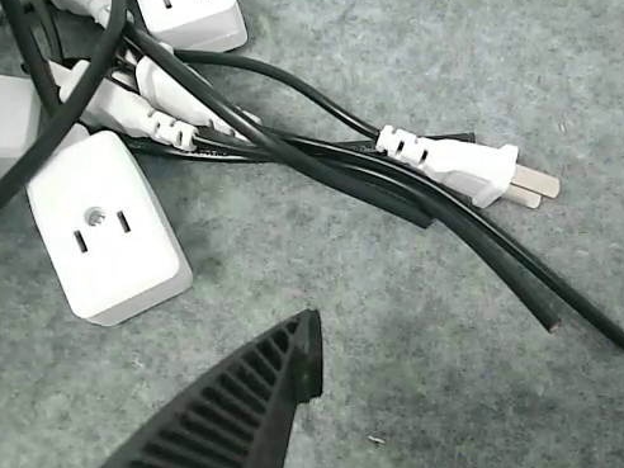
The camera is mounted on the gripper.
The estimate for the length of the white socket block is two inches.
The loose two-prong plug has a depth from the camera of seven inches.
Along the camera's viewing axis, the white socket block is six inches out.
